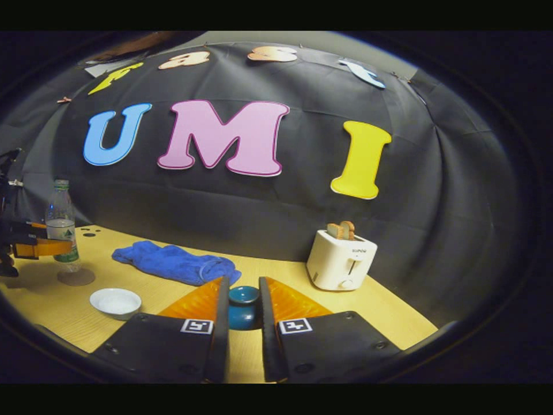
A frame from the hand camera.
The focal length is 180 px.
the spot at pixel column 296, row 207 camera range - 51cm.
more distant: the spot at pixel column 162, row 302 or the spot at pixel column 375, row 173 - The spot at pixel column 375, row 173.
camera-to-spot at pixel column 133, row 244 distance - 35cm.
